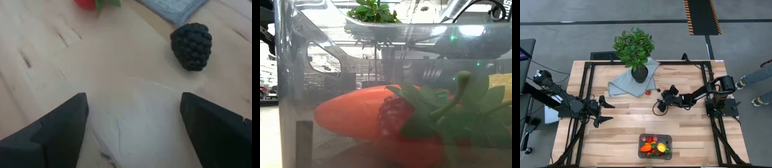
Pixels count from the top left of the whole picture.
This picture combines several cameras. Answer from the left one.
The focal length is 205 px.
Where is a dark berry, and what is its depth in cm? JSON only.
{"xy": [192, 46], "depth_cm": 11.1}
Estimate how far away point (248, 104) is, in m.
0.113
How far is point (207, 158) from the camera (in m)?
0.082
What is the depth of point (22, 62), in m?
0.126
